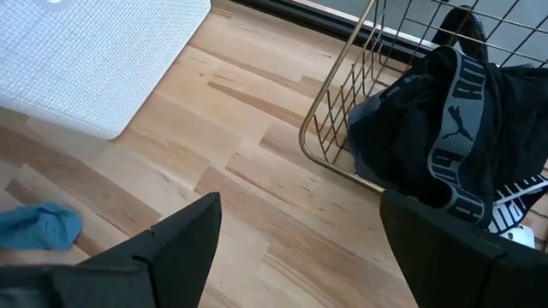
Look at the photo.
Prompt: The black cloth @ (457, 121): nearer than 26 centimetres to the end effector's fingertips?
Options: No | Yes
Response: Yes

